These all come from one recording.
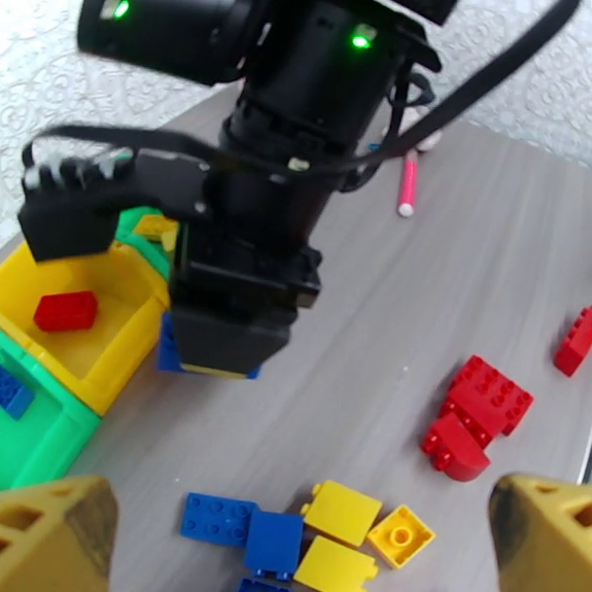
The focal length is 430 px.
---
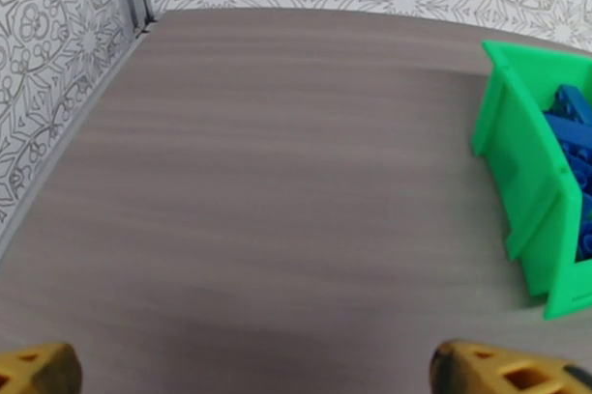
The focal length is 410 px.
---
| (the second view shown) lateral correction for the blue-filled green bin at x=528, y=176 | right |
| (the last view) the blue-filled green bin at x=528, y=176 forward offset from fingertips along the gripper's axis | 0.111 m |
